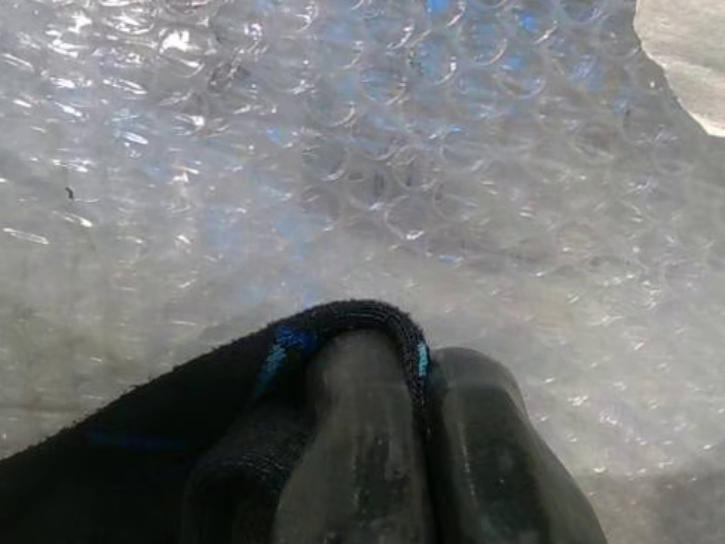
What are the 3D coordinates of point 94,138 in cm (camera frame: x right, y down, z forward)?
(-4.8, -2.4, 10.7)

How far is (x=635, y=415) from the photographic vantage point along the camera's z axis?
141 mm

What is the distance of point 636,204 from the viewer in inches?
4.78

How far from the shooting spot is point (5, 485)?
133 millimetres

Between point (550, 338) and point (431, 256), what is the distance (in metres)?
0.034

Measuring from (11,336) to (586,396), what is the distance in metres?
0.125

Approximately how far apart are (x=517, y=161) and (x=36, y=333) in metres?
0.101

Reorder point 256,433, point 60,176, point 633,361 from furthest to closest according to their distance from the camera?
point 633,361
point 60,176
point 256,433

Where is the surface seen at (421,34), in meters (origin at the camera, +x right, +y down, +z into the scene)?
(0.010, -0.040, 0.104)

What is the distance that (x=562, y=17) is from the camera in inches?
4.12

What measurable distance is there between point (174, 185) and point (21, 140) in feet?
0.089

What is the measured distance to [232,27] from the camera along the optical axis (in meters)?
0.101

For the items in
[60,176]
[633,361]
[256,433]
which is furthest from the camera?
[633,361]

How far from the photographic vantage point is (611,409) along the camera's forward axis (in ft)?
0.456

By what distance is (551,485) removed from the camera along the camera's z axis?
0.060m

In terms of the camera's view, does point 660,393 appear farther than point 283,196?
Yes

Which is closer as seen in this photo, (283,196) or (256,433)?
(256,433)

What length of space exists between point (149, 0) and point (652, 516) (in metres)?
0.168

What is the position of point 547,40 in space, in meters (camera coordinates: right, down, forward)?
(0.032, -0.040, 0.106)

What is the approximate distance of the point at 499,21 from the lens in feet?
0.341

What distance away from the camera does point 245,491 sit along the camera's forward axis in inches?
3.19

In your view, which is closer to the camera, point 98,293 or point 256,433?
point 256,433

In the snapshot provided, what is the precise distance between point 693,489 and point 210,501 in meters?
0.132
